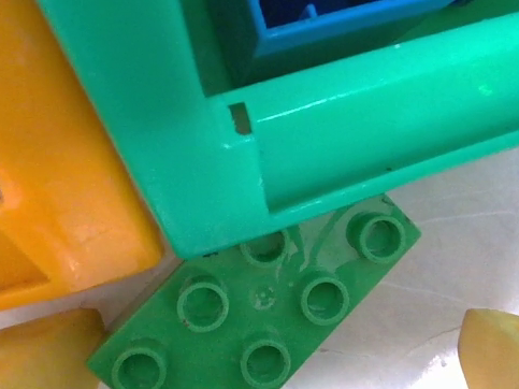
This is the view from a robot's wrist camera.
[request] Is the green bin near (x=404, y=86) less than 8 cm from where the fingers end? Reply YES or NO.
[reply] YES
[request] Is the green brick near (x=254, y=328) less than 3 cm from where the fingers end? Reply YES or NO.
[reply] YES
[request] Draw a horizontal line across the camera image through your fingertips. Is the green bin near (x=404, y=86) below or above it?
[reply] above
